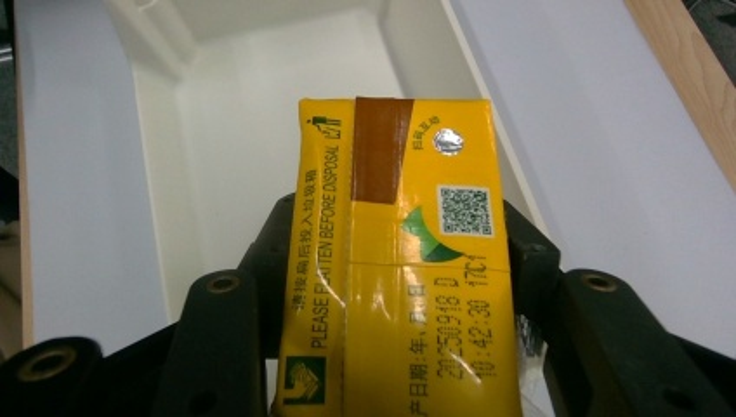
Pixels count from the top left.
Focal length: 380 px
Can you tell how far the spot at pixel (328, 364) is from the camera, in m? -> The spot at pixel (328, 364) has a depth from the camera of 0.067m.
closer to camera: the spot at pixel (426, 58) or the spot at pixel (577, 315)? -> Comparing the spot at pixel (426, 58) with the spot at pixel (577, 315), the nearer to the camera is the spot at pixel (577, 315).
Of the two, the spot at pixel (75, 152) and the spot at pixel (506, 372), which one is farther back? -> Depth comparison of the spot at pixel (75, 152) and the spot at pixel (506, 372): the farther is the spot at pixel (75, 152).
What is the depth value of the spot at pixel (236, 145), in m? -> The range from the camera to the spot at pixel (236, 145) is 0.278m.
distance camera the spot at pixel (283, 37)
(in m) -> From the viewpoint of this photo, the spot at pixel (283, 37) is 0.305m away.
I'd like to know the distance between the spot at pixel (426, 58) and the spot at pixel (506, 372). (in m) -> The spot at pixel (506, 372) lies at a distance from the spot at pixel (426, 58) of about 0.246m.
